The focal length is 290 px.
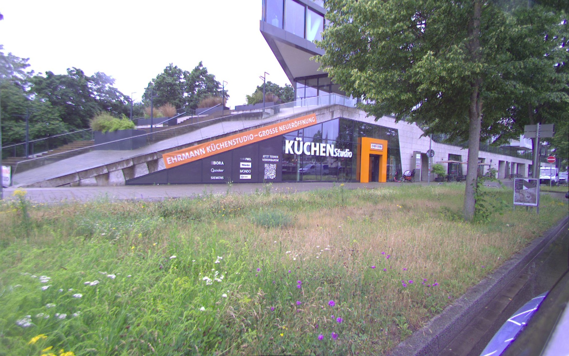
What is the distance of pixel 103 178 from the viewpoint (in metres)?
14.4

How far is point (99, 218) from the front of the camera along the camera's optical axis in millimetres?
5152

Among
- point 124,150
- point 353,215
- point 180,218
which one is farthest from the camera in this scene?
point 124,150

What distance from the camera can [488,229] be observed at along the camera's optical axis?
619 centimetres

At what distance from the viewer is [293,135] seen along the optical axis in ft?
71.1

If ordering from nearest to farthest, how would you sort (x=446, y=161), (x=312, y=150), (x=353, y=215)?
(x=353, y=215)
(x=312, y=150)
(x=446, y=161)

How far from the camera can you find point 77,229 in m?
4.59

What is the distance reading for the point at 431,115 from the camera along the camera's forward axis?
26.8 ft

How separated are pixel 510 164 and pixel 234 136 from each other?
67549 millimetres

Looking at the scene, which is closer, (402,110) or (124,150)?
(402,110)

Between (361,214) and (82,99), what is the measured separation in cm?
4359

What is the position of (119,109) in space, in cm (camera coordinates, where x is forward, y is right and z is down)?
(4261, -2329, -903)

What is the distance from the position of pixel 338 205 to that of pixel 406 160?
26.8m

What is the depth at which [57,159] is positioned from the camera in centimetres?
1370

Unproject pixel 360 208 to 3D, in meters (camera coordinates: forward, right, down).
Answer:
(8.57, 2.34, 0.94)

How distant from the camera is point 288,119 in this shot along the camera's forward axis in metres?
21.3

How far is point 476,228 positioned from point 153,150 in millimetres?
15142

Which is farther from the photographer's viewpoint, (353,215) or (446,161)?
(446,161)

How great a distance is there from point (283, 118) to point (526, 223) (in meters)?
15.7

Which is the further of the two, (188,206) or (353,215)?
(353,215)

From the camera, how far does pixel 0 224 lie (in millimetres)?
4486

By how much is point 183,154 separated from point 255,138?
195 inches

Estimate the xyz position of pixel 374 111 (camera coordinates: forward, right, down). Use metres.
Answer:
(10.17, 3.25, -2.08)
